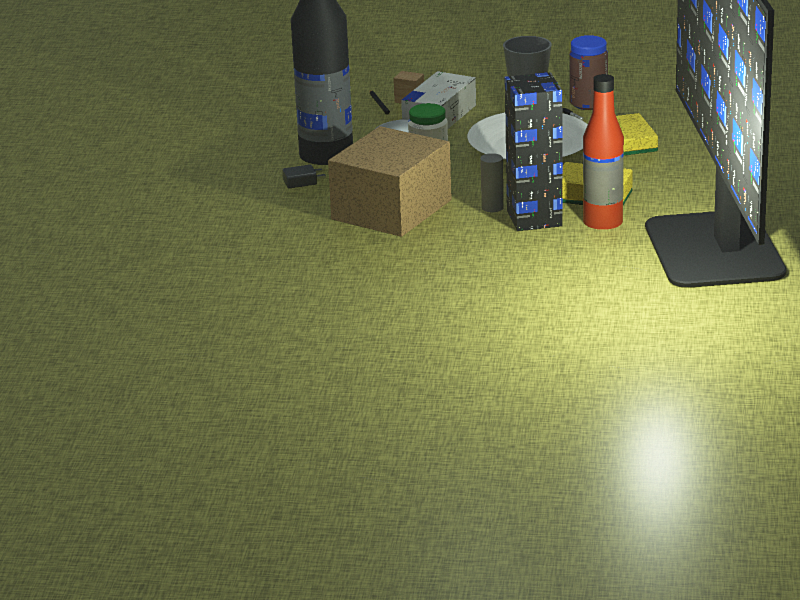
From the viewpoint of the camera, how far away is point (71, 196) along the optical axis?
354.4cm

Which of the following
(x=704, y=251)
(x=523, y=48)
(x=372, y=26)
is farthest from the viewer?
(x=372, y=26)

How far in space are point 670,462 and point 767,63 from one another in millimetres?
525

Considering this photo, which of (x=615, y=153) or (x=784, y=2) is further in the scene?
(x=784, y=2)

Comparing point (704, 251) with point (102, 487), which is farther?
point (704, 251)

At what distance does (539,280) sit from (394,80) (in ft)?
2.296

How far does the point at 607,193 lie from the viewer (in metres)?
3.342

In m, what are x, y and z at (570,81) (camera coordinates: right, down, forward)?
(0.284, -0.364, 3.763)

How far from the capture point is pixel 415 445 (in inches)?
112.20

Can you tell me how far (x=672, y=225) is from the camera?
3351 mm

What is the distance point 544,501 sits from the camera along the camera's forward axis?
107.30 inches

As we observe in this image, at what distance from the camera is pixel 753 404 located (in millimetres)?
2908

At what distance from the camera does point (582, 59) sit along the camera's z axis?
372.2 cm

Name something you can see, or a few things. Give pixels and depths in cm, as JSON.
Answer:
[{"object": "cylinder", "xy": [492, 182], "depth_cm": 341.3}, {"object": "sponge", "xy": [637, 134], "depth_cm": 360.5}]

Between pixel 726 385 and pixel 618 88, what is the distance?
1.011 meters

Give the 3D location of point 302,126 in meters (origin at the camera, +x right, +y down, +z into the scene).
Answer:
(-0.155, -0.276, 3.599)

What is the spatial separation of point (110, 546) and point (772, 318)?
0.995 metres

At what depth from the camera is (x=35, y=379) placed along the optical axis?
9.958 ft
